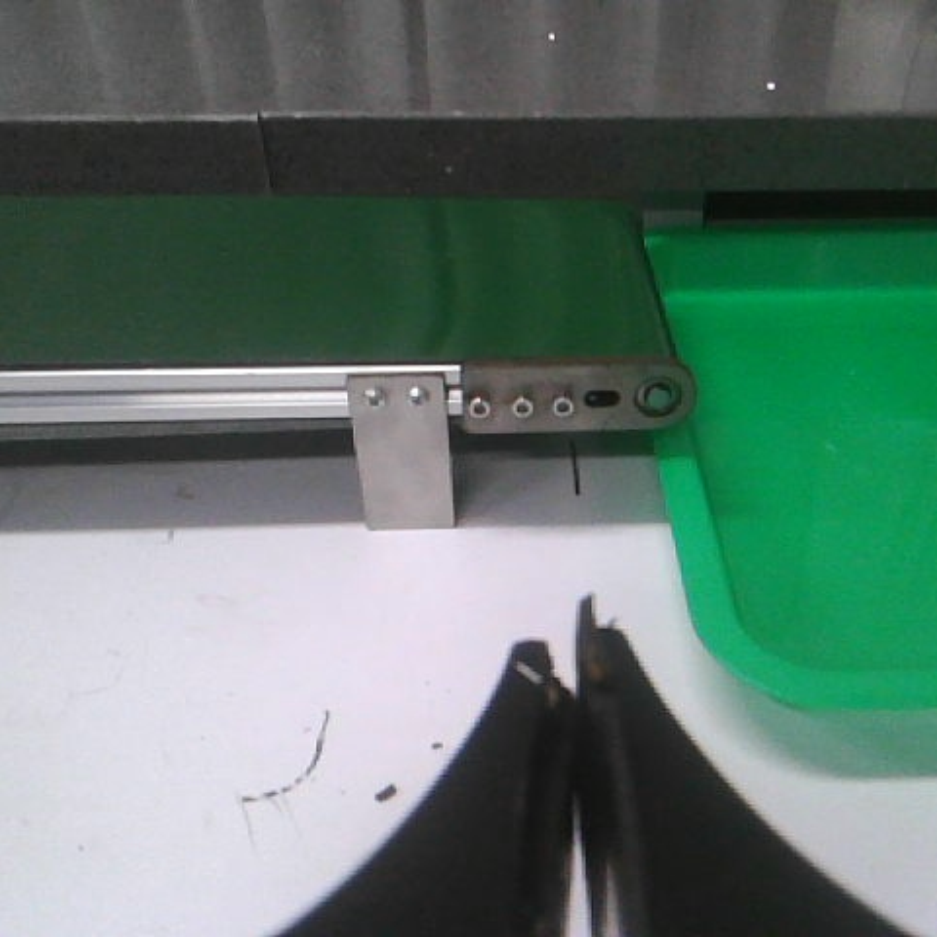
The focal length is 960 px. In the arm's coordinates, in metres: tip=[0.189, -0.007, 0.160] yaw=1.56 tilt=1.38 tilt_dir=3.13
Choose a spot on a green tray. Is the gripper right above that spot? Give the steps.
Green tray: pixel (922, 473)
Where the gripper would land: below the image
Error right in the image ≈ 0.144 m
Error up in the image ≈ 0.252 m
Image right, in the arm's axes = (cos(yaw), sin(yaw)) = (cos(1.56), sin(1.56)) = (0.011, 1.000)
Image up, in the arm's axes = (-sin(yaw), cos(yaw)) = (-1.000, 0.011)
Move = error right · image right + error up · image up = 0.144 · (0.011, 1.000) + 0.252 · (-1.000, 0.011) = (-0.250, 0.147) m
Target = tip + move = (0.189, -0.007) + (-0.250, 0.147) = (-0.061, 0.140) m
Length of the move = √((-0.250)² + 0.147²) = 0.290 m
Lined up (within 0.02 m)? 0.290 ≥ 0.02, so no
